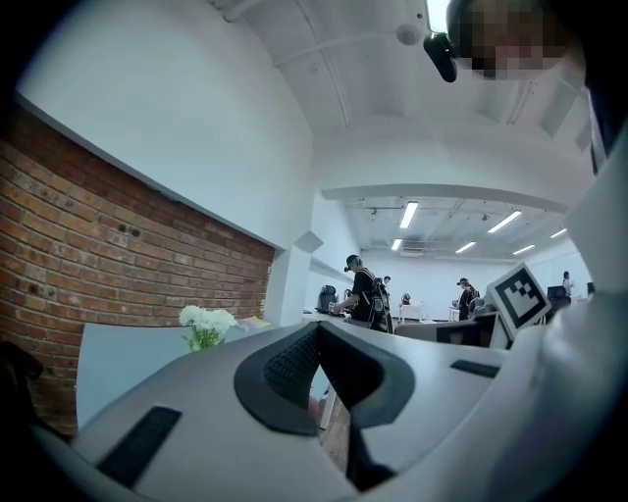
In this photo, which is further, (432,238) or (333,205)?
(432,238)

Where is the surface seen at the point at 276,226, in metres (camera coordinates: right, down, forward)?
(-0.332, -0.182, 1.212)

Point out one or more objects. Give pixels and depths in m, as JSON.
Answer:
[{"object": "white flowers", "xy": [205, 320], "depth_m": 0.276}]

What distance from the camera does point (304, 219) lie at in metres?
1.38

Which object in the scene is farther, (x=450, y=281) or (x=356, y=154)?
(x=450, y=281)

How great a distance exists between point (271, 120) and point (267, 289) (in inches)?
60.32

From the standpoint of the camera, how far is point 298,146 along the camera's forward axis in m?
1.47

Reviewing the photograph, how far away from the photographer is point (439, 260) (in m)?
4.52

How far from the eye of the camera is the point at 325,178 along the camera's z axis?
1555mm

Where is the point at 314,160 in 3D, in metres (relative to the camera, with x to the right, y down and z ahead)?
(-0.018, -1.109, 1.698)

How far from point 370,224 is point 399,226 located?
88.2 cm

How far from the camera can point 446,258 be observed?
4421 millimetres

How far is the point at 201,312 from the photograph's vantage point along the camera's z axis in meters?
0.29

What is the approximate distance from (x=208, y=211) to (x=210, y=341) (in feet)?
2.20

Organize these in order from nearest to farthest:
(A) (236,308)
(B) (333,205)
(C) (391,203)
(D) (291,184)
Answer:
1. (A) (236,308)
2. (D) (291,184)
3. (B) (333,205)
4. (C) (391,203)

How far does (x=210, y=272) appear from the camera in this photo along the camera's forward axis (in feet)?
2.67

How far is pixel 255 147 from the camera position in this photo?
91.8 cm

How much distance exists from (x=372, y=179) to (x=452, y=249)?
5.22 m
